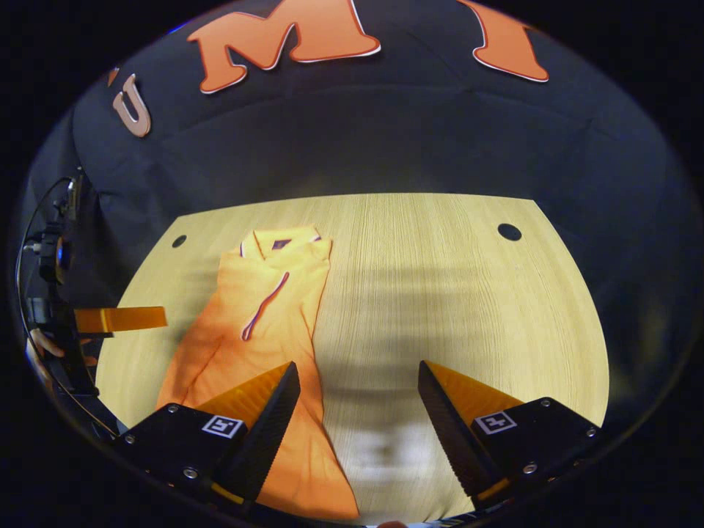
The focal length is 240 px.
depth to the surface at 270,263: 17 inches
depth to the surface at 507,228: 16 inches
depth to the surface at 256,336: 12 inches
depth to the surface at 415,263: 15 inches
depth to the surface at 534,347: 10 inches
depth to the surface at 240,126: 15 inches
